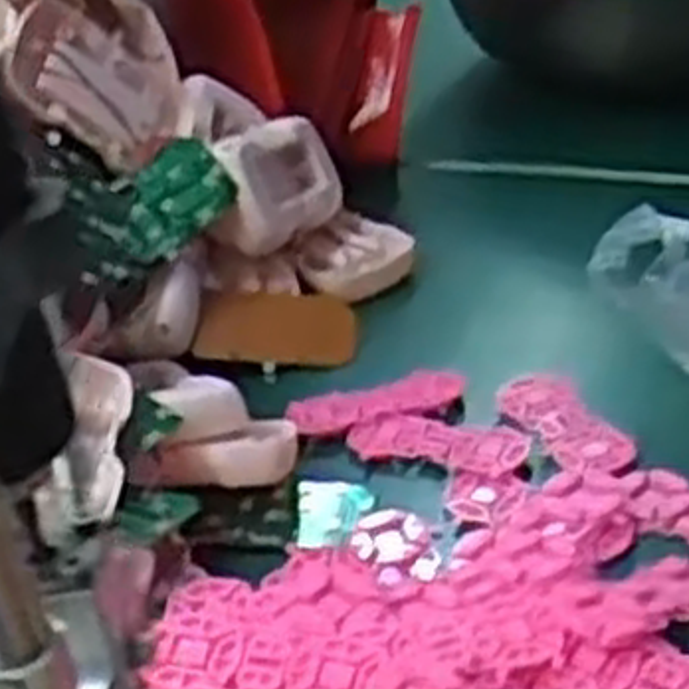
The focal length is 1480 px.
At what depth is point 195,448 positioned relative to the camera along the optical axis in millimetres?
566

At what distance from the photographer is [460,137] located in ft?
2.794

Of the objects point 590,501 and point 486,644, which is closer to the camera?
point 486,644

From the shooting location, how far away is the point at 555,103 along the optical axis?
88.6 centimetres

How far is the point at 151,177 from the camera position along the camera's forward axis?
0.656 meters

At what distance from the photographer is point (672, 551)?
0.536m

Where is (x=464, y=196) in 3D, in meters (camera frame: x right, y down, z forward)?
(0.065, -0.080, 0.810)

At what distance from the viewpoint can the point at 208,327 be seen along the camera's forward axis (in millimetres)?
668

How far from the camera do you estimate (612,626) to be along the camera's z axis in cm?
47.9

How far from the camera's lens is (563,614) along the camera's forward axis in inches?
18.95

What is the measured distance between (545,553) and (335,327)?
0.204m

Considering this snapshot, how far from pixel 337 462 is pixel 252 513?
0.150ft

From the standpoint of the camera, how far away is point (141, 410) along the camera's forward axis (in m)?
0.567

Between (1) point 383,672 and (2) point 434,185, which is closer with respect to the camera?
(1) point 383,672

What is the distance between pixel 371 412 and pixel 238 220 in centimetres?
11.4

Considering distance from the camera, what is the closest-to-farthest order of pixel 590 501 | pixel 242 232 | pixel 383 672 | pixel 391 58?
pixel 383 672 < pixel 590 501 < pixel 242 232 < pixel 391 58

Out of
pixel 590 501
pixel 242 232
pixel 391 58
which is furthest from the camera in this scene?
pixel 391 58

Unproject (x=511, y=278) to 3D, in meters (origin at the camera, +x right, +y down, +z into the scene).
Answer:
(0.082, -0.033, 0.729)

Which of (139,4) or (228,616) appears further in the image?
(139,4)

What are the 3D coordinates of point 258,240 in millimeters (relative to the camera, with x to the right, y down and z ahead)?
(-39, -47, 689)

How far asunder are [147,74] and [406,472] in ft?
0.731

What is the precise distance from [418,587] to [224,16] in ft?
1.115

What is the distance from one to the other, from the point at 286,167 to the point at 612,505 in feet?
0.851
